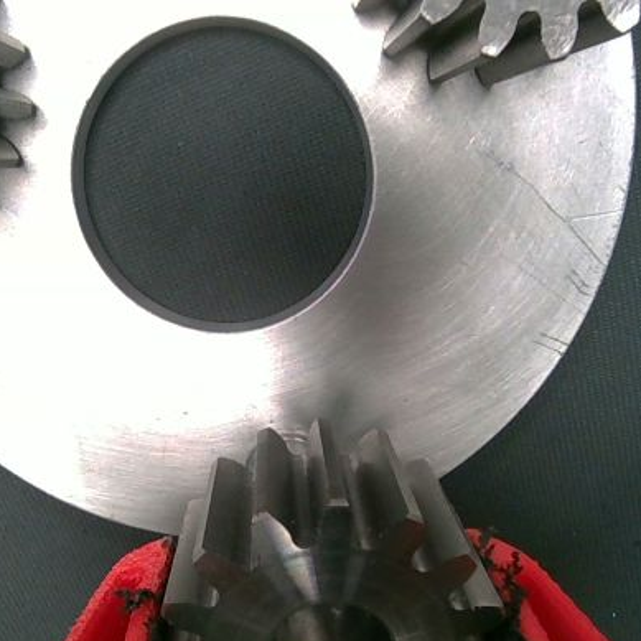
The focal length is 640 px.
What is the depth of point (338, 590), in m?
0.075
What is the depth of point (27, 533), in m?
0.134
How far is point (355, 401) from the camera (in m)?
0.119
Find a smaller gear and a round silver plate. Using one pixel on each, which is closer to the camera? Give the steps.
Smaller gear: at (332, 600), depth ≈ 7.5 cm
Round silver plate: at (104, 402), depth ≈ 11.9 cm
Depths: 7.5 < 11.9
Closer to the camera: smaller gear
